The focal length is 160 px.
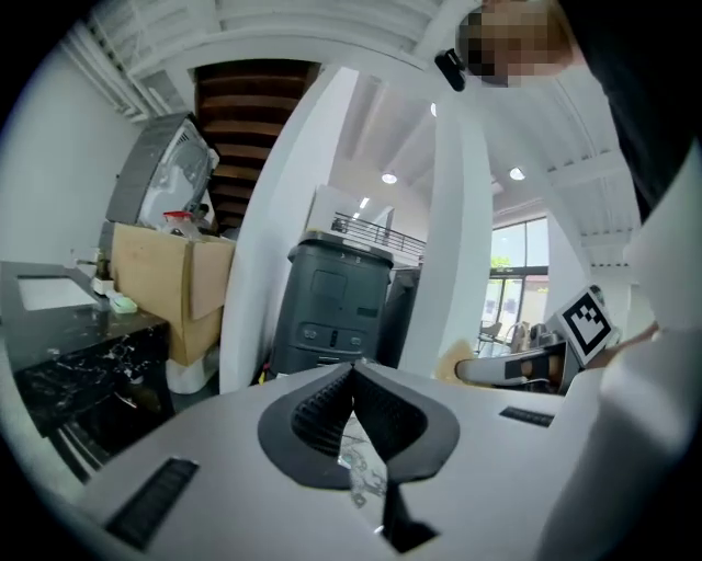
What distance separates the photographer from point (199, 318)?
0.445 metres

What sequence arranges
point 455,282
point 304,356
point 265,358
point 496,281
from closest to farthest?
point 455,282
point 304,356
point 265,358
point 496,281

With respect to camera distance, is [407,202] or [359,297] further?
[407,202]

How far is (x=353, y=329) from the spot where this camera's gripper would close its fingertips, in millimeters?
720

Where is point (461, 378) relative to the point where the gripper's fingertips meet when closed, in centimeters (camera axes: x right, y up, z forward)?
(12.9, -6.6, 5.7)

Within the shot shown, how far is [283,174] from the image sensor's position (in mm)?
663

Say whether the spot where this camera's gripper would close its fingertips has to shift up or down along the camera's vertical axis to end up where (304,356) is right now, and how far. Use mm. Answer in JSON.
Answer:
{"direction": "down", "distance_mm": 306}

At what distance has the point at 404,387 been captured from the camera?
0.238ft

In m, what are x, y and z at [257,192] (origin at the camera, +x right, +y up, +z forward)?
(-0.409, 0.398, 0.621)

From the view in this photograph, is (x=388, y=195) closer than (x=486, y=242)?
No

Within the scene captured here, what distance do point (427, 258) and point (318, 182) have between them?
175.6 cm

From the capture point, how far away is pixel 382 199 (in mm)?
5252

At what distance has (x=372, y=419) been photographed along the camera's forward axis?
79 millimetres

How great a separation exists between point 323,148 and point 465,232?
1.567 m

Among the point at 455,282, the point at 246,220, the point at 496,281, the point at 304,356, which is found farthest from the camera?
the point at 496,281

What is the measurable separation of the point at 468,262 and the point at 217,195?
279.7 cm

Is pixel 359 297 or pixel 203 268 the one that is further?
pixel 359 297

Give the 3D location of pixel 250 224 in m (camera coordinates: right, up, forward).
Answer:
(-0.423, 0.250, 0.622)

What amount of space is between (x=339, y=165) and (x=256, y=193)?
5.292 m

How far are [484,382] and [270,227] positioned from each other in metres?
0.874

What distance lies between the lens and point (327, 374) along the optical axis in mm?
90

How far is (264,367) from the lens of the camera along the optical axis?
794 mm

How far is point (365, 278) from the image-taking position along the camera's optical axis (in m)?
0.822

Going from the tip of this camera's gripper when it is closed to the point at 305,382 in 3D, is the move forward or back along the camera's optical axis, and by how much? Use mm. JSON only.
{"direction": "back", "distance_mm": 32}

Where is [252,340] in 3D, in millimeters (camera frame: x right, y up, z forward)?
(-523, -310, 791)

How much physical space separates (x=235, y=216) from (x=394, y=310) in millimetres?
2545

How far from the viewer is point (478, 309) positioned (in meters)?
0.584
